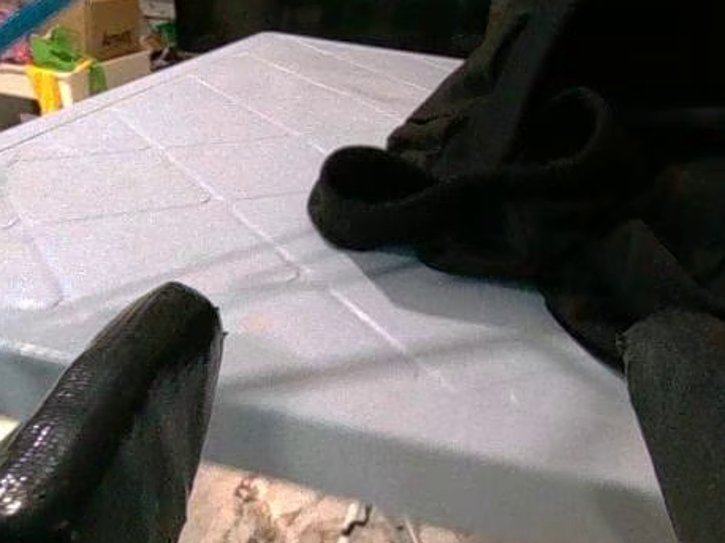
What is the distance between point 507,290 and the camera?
0.985ft

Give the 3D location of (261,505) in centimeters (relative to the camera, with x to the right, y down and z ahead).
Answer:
(-16.8, 39.2, 105.6)

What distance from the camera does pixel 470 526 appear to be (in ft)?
0.693

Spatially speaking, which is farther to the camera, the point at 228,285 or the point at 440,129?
the point at 440,129

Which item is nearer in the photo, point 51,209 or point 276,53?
point 51,209

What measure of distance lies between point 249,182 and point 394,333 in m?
0.177

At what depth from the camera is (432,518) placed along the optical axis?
0.700ft

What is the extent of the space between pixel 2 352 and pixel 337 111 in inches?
15.21

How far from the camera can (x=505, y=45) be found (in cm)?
36.1

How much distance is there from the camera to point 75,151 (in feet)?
1.389

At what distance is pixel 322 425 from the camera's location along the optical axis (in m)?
0.214

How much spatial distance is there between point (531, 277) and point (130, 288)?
180 millimetres

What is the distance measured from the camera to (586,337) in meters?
0.260

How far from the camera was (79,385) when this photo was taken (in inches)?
2.69

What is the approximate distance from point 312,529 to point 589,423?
893 millimetres

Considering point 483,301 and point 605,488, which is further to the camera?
point 483,301

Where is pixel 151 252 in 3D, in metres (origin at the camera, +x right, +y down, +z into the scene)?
(-0.101, -0.009, 0.310)
